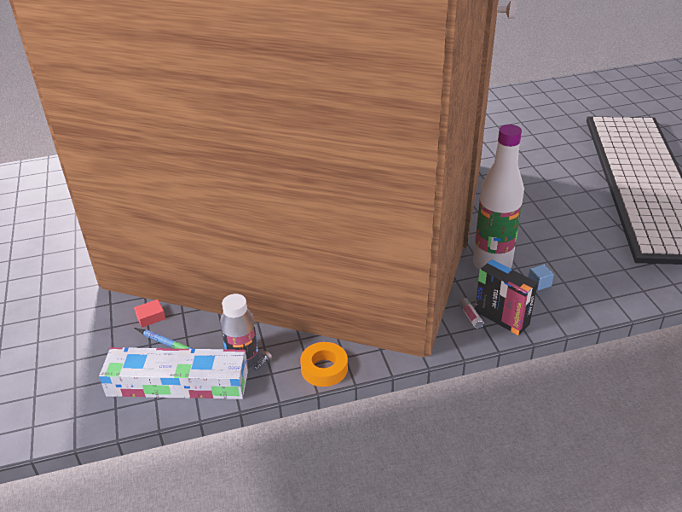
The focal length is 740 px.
**Depth estimate for the battery located at column 471, row 313, please. No need to be exact. Tell me briefly.**
The battery located at column 471, row 313 has a depth from the camera of 104 cm.

**Does the keyboard located at column 642, row 185 appear closer to the camera than the bottle located at column 239, row 328 in this picture? Answer yes or no.**
no

**How far does the camera sit from the block located at column 149, row 313? No need to be exact. Tell me briefly.**
The z-distance from the camera to the block located at column 149, row 313 is 105 cm.

